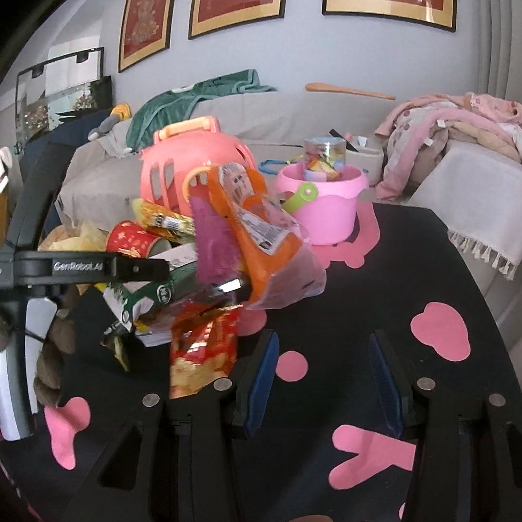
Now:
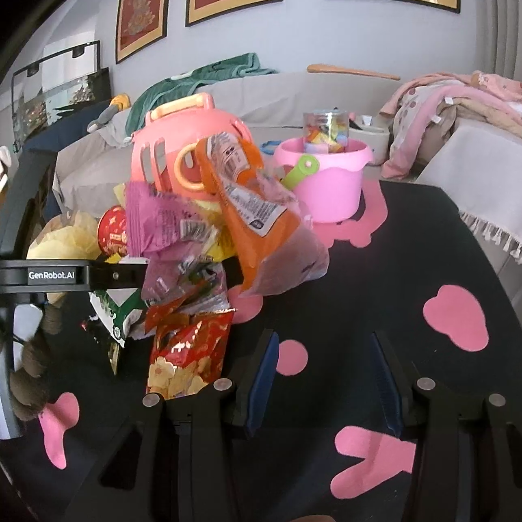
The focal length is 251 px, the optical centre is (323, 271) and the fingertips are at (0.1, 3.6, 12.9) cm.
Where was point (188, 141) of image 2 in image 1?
[196, 163]
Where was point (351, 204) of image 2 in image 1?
[346, 228]
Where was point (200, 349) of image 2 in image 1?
[215, 346]
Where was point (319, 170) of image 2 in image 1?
[318, 197]
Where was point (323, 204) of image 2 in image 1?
[321, 228]
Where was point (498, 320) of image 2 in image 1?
[480, 334]
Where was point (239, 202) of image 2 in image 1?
[250, 226]
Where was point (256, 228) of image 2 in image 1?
[264, 248]
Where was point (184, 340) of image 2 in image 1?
[199, 339]
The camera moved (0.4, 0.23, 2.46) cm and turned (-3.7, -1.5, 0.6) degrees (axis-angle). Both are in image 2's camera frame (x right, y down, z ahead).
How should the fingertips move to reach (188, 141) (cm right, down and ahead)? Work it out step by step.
In image 1: (196, 163)
Lens distortion: too large to triangulate
Depth ≈ 22.7 cm
Right of the camera ≈ -15.3 cm
Down from the camera ≈ -14.8 cm
From the fingertips = (right, down, depth) - fingertips = (-15.3, -14.8, 22.7) - (0.1, 3.6, 12.9) = (-15.4, -18.4, 9.8) cm
If I closed now, would that point be between the fingertips? no
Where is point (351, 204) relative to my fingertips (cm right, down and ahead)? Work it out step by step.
In image 1: (346, 228)
Lens distortion: small
With the camera's turn undone = (346, 228) rotated by (3.7, 1.5, -0.6) degrees = (352, 211)
Parallax in y = 211 - 204 = 7 px, too small to triangulate
Depth ≈ 29.2 cm
Right of the camera ≈ 3.4 cm
Down from the camera ≈ -8.0 cm
From the fingertips = (right, down, depth) - fingertips = (3.4, -8.0, 29.2) - (0.1, 3.6, 12.9) = (3.3, -11.6, 16.3) cm
If I closed now, would that point be between the fingertips? no
